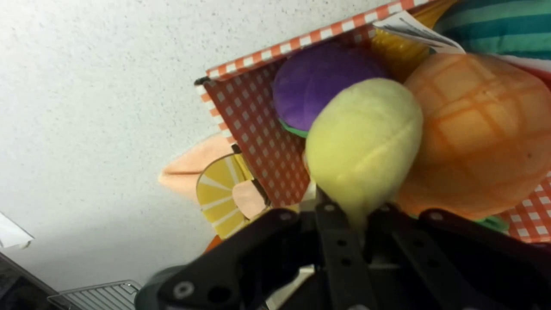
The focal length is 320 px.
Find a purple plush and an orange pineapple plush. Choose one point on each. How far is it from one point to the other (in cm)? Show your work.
Purple plush: at (314, 86), depth ≈ 20.2 cm
Orange pineapple plush: at (478, 133), depth ≈ 14.0 cm
Difference across the image ≈ 7.4 cm
Depth difference = 20.2 - 14.0 = 6.2 cm
Straight-line distance = √(difference across the image² + depth difference²) = √(7.4² + 6.2²) = 9.7 cm
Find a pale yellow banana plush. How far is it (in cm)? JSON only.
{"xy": [365, 138], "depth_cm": 13.1}
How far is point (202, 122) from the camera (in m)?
0.313
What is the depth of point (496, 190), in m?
0.145
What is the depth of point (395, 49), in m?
0.215
